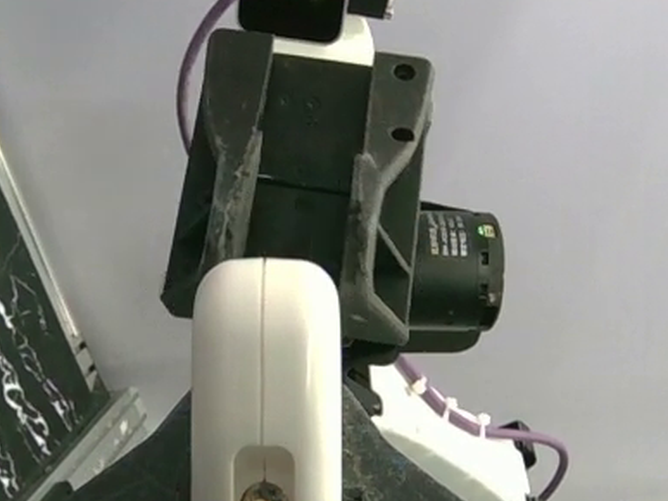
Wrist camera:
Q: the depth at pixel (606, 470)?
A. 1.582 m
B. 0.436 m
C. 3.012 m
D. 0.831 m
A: D.
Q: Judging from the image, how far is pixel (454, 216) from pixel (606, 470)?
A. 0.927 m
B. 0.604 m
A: B.
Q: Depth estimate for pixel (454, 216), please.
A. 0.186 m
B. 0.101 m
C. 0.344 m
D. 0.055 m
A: C.
